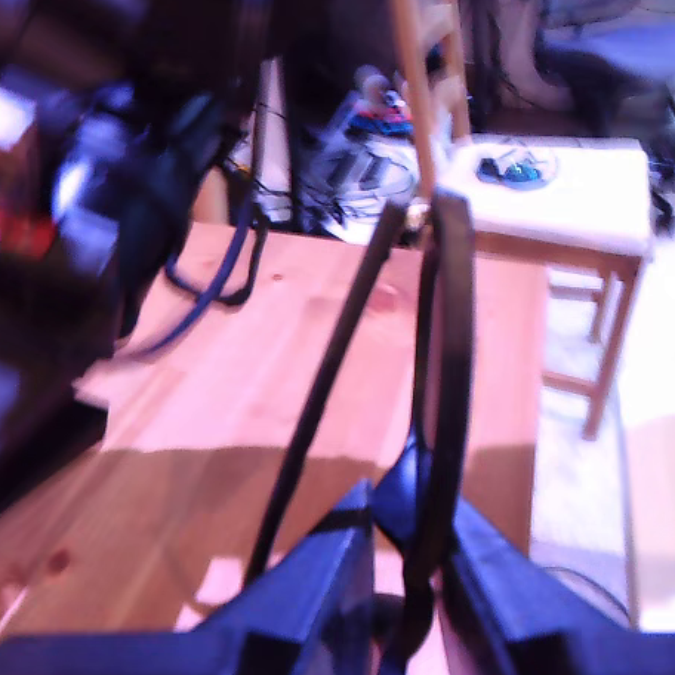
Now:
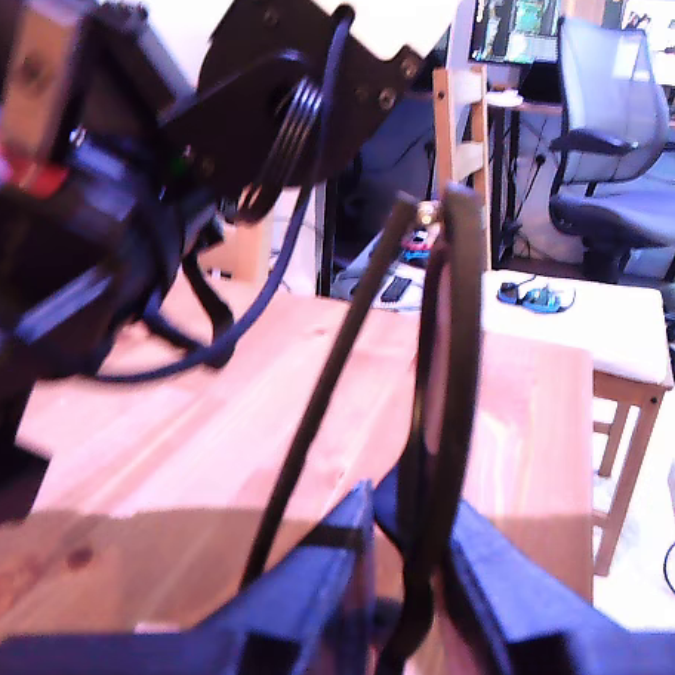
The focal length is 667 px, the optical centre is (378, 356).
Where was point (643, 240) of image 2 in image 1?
[633, 87]
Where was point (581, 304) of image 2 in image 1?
[563, 175]
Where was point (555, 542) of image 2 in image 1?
[498, 496]
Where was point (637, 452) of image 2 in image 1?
[620, 325]
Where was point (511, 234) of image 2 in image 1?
[498, 84]
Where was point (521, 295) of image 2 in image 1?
[501, 171]
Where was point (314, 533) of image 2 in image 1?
on the gripper
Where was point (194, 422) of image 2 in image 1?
[157, 398]
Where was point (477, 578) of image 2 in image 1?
on the gripper
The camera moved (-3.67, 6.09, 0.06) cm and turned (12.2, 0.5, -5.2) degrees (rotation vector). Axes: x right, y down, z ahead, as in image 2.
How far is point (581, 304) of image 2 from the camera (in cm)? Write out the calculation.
Match in image 1: (563, 175)
Lens distortion: small
Corrected for the turn = (563, 175) rotated by (-12.2, -0.5, 5.2) degrees = (560, 338)
Shift in y = 338 - 304 = 34 px
Pixels from centre = 338 - 356 = -18 px
Depth = (focal length × move down - pixels from centre × move ahead) / shift = (667 × 6.09 - (-18) × 0.06) / 34 = (4062.03 - (-1.08)) / 34 = 4063.11 / 34 = 119.5 cm
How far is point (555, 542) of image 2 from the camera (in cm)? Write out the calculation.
Match in image 1: (498, 496)
Lens distortion: small
Corrected for the turn = (498, 496) rotated by (-12.2, -0.5, 5.2) degrees = (480, 664)
Shift in y = 664 - 542 = 122 px
Pixels from centre = 664 - 356 = 308 px
Depth = (focal length × move down - pixels from centre × move ahead) / shift = (667 × 6.09 - 308 × 0.06) / 122 = (4062.03 - 18.48) / 122 = 4043.55 / 122 = 33.1 cm
